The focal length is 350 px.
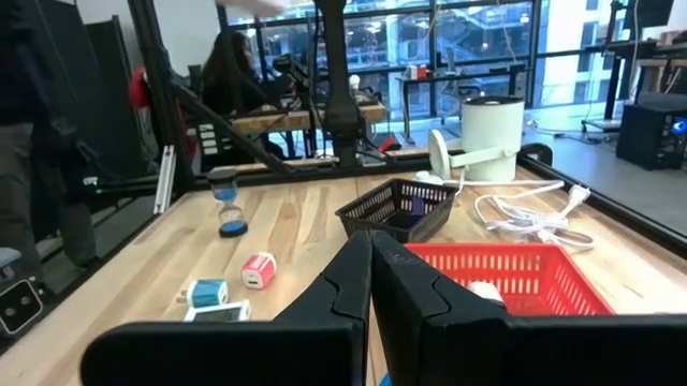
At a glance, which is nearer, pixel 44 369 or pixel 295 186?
pixel 44 369

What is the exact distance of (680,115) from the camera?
2602mm

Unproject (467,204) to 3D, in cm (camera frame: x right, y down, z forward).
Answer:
(20.4, 2.4, 56.3)

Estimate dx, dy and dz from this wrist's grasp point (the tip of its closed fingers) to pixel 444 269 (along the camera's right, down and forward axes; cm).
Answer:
(9.6, 6.5, 25.1)

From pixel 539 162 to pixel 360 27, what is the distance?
403.3cm

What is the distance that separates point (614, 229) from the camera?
45.2 centimetres

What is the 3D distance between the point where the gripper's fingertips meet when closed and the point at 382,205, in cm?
43.2

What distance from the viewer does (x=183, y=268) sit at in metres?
0.47

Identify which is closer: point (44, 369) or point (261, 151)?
point (44, 369)

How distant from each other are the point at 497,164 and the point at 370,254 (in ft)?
1.99

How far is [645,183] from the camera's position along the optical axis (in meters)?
2.53

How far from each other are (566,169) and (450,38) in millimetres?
2226

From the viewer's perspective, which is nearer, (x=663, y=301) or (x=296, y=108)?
(x=663, y=301)

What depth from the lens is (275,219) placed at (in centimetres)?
59.0

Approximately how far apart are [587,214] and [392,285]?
0.54m

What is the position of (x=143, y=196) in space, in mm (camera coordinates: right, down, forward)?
(-444, 17, 774)

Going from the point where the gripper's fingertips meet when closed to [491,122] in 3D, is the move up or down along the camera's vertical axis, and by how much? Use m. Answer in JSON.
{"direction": "up", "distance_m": 0.136}

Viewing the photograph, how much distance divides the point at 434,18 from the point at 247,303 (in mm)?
4513

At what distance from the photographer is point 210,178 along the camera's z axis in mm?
527

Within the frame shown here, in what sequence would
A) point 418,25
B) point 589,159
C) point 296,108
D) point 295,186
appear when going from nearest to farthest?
point 295,186, point 296,108, point 589,159, point 418,25

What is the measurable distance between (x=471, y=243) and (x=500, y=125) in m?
0.34

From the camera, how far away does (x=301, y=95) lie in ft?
6.15

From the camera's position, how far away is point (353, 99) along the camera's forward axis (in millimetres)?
710

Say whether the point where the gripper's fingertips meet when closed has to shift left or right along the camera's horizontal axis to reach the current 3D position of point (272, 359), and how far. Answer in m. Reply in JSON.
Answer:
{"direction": "left", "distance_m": 0.017}

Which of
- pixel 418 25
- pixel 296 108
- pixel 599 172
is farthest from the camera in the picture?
pixel 418 25

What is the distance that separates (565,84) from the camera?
435.2 centimetres

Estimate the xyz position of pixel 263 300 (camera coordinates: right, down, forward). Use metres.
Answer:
(-0.088, 0.125, 0.389)
